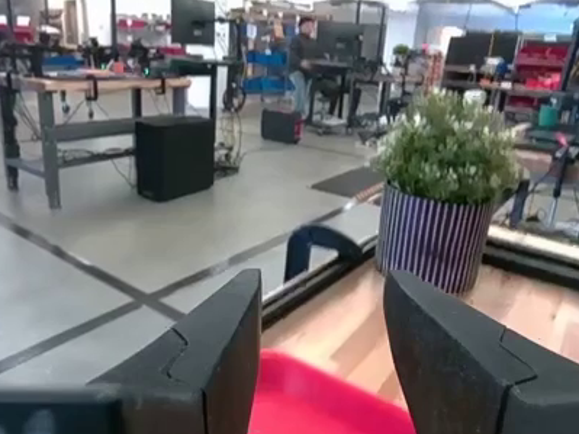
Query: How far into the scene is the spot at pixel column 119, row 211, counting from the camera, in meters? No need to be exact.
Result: Roughly 3.13 m.
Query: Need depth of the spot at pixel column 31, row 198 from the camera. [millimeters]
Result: Roughly 3243 mm.
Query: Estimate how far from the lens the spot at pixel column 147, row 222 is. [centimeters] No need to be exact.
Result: Roughly 296 cm.
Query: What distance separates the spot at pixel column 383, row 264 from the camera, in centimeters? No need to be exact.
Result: Roughly 60 cm.
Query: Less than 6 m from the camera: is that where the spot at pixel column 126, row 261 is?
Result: Yes.
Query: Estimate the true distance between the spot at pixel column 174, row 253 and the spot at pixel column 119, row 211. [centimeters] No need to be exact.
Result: Roughly 79 cm.
